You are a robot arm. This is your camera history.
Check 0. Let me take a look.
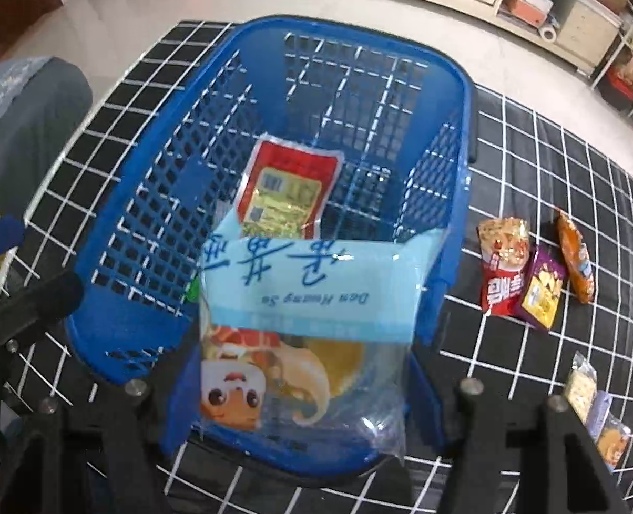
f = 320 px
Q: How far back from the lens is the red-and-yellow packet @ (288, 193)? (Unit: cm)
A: 27.8 cm
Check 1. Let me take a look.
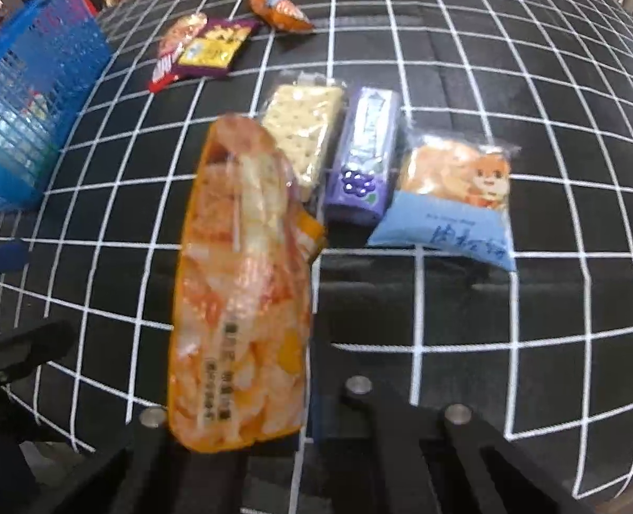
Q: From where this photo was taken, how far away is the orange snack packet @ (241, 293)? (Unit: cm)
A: 6.9 cm
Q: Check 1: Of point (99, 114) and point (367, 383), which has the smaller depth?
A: point (367, 383)
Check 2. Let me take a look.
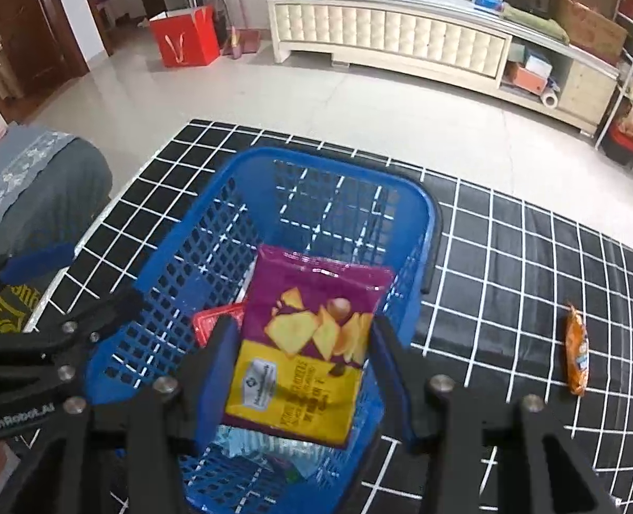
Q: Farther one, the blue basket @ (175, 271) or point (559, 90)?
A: point (559, 90)
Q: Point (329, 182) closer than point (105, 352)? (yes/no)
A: no
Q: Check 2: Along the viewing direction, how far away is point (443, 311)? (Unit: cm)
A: 31.6 cm
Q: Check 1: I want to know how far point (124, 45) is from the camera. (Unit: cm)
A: 27.5 cm
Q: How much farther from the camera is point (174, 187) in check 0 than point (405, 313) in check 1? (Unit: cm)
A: 4.7 cm
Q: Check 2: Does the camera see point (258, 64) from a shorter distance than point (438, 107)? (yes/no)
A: no
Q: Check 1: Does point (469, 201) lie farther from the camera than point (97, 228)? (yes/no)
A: no
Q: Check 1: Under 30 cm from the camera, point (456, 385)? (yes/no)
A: yes
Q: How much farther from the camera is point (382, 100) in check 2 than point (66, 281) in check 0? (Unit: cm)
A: 113.9 cm
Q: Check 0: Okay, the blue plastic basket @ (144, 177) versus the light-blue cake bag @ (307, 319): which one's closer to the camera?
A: the light-blue cake bag
